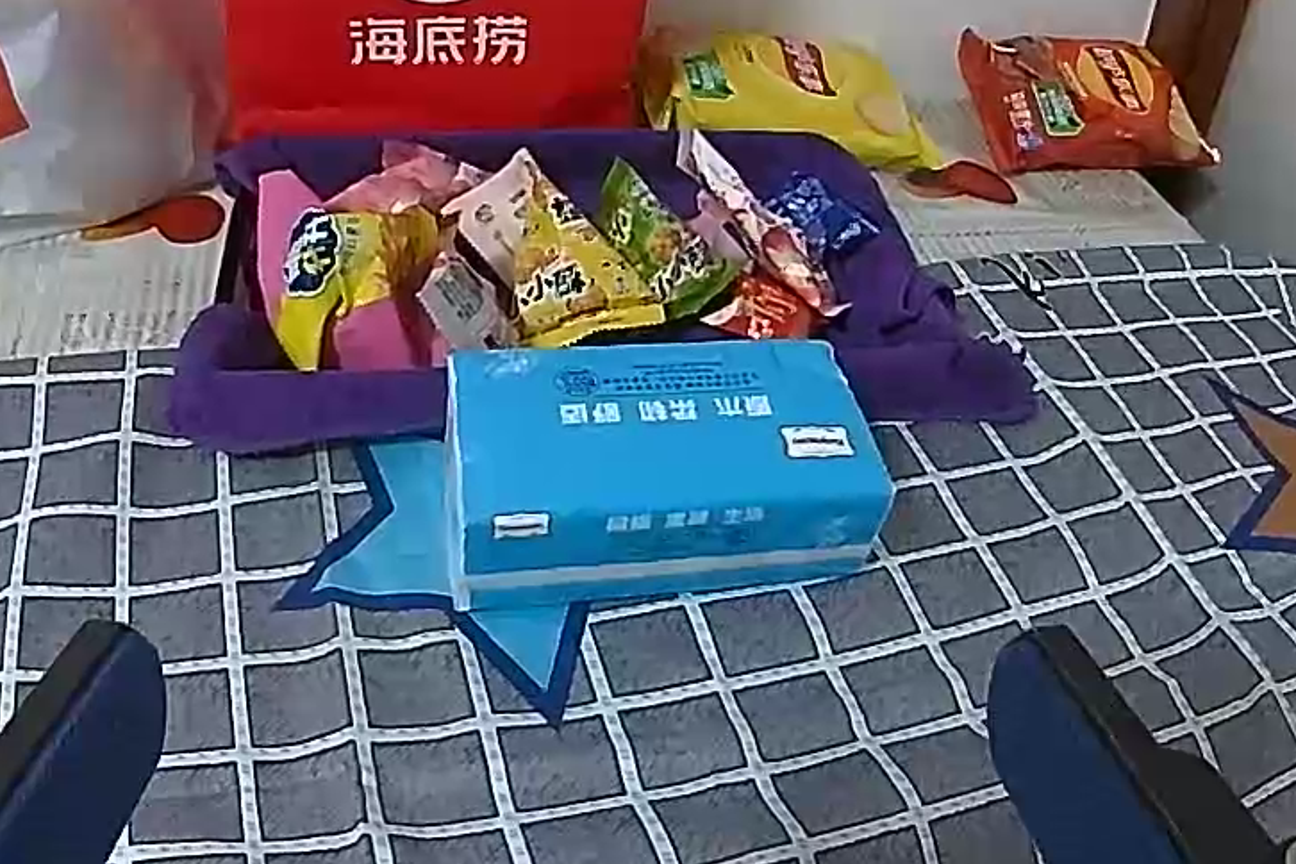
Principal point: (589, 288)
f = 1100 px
I need the 3D location of the blue tissue pack in the camera's coordinate frame (x right, y down, z forward). What is it in inches?
(0.3, 1.8, 14.8)
